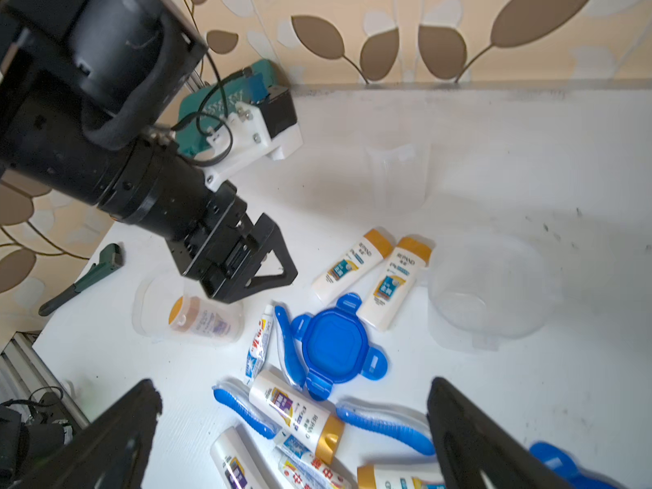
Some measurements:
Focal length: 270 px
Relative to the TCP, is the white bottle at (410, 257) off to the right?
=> yes
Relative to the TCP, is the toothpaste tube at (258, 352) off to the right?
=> no
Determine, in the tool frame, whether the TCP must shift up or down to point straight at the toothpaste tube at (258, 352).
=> Shift down.
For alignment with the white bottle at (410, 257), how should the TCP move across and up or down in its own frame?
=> It's 16.3 cm right and 9.9 cm down in the gripper's frame.
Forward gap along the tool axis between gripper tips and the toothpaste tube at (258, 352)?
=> Roughly 22.2 cm.
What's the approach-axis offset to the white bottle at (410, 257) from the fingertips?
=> The white bottle at (410, 257) is 26.2 cm ahead.
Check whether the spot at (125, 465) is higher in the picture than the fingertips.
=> No.
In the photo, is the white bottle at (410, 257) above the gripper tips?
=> Yes.
